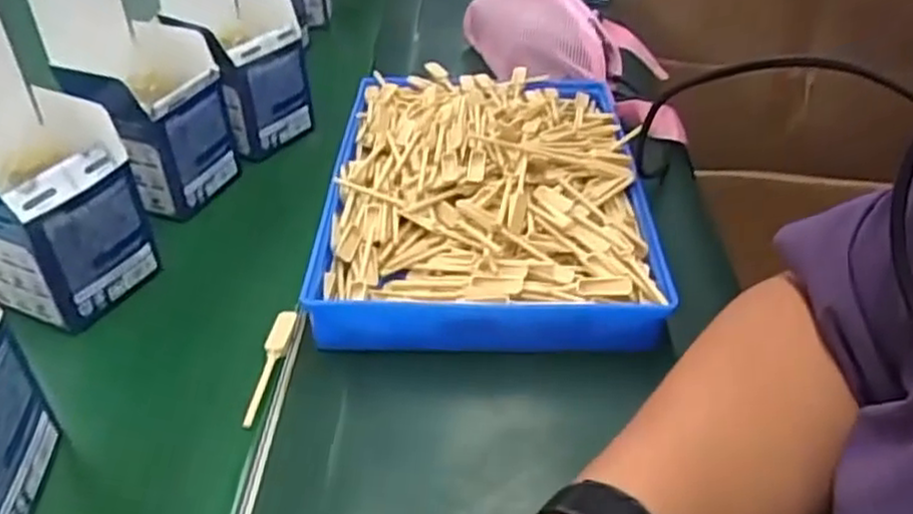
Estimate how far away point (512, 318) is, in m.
0.546
